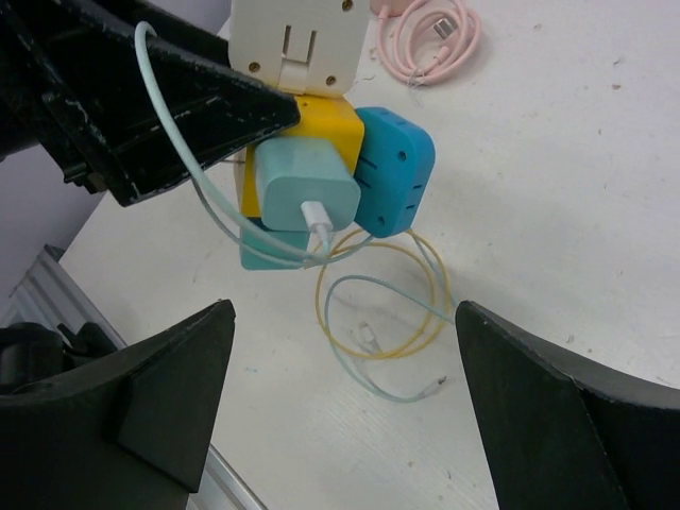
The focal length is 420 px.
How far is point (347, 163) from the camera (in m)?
0.216
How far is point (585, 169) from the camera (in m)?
0.356
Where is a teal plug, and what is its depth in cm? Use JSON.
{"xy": [299, 169], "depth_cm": 17.4}
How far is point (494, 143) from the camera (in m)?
0.398
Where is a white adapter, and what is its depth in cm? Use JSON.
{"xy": [301, 47], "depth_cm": 20.3}
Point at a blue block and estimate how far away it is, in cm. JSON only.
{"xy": [395, 165], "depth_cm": 21.5}
